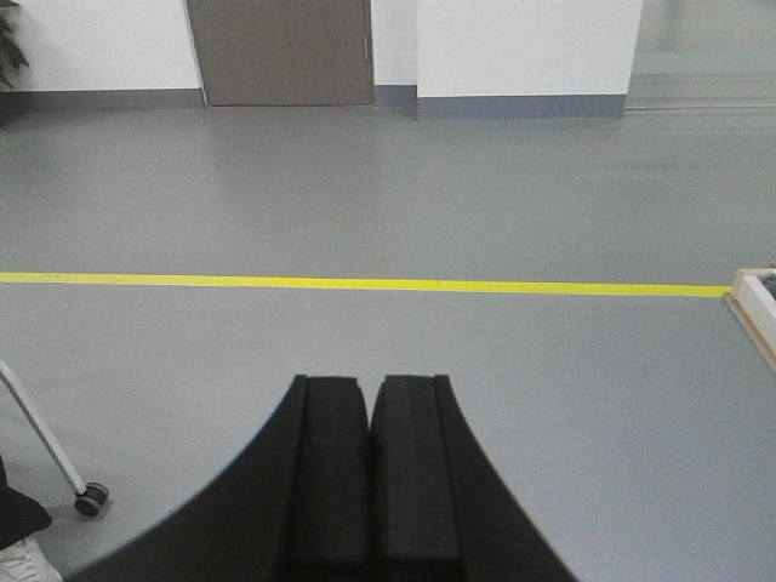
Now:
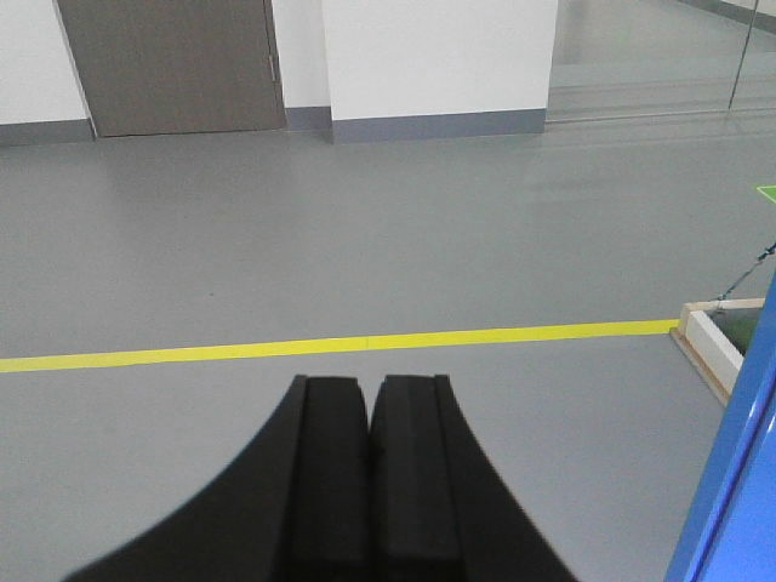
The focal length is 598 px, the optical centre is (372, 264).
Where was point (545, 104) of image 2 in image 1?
[625, 90]
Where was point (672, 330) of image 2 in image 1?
[725, 295]
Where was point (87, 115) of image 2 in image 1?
[200, 86]
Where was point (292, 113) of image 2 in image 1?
[381, 90]
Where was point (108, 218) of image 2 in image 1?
[215, 173]
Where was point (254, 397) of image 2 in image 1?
[335, 318]
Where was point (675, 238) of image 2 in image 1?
[743, 217]
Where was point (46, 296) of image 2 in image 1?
[165, 230]
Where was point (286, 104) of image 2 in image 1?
[376, 82]
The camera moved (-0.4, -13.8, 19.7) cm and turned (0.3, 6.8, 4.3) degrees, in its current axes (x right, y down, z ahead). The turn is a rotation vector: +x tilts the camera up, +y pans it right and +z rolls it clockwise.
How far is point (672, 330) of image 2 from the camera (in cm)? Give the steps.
Match in image 1: (725, 295)
Lens distortion: small
Without the rotation = (725, 295) rotated by (-0.3, -6.8, -4.3) degrees = (637, 274)
Disparity in y = 274 - 330 = -56 px
Pixels from centre = 274 - 264 = 10 px
Depth = (focal length * move down - pixels from centre * move ahead) / disparity = (598 * (-13.8) - 10 * 19.7) / (-56) = (-8252.4 - 197) / (-56) = -8449.4 / (-56) = 150.9 cm
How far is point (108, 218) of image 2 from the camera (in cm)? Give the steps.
Match in image 1: (215, 173)
Lens distortion: small
Without the rotation = (215, 173) rotated by (-0.3, -6.8, -4.3) degrees = (130, 188)
Disparity in y = 188 - 218 = -30 px
Pixels from centre = 188 - 264 = -76 px
Depth = (focal length * move down - pixels from centre * move ahead) / disparity = (598 * (-13.8) - (-76) * 19.7) / (-30) = (-8252.4 - (-1497.2)) / (-30) = -6755.2 / (-30) = 225.2 cm
